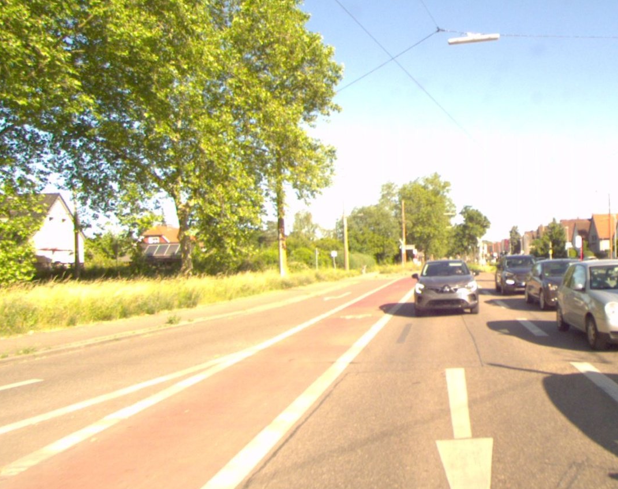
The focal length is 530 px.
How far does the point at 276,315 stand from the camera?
18715 millimetres

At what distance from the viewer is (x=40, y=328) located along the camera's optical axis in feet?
49.5

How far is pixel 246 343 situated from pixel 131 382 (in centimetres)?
354

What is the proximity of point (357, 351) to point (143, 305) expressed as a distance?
400 inches

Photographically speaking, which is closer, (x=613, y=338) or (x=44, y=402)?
(x=613, y=338)

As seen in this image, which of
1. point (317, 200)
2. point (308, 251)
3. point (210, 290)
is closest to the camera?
point (210, 290)

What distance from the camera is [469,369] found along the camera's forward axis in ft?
25.7

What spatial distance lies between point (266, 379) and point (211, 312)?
11.6 m

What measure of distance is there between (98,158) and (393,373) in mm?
28178

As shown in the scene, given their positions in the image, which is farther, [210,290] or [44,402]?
[210,290]

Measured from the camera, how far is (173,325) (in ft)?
51.4

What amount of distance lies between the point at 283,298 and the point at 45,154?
15949mm

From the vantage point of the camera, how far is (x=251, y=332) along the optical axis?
47.4 ft

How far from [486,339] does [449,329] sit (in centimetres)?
191

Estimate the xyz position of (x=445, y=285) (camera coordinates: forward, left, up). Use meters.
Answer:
(13.59, -3.69, -1.09)

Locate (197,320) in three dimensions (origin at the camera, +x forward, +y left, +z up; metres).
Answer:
(17.34, 3.18, -2.35)

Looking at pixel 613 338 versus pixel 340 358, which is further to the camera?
pixel 340 358

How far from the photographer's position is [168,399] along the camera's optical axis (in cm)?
750

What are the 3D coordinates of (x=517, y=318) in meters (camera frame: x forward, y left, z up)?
(13.60, -5.77, -2.04)

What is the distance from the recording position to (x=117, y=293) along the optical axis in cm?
1853

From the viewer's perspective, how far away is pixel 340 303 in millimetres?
22217

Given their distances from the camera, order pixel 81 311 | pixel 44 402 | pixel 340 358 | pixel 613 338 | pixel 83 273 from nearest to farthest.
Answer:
pixel 613 338 < pixel 44 402 < pixel 340 358 < pixel 81 311 < pixel 83 273

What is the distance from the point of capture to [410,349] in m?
9.68
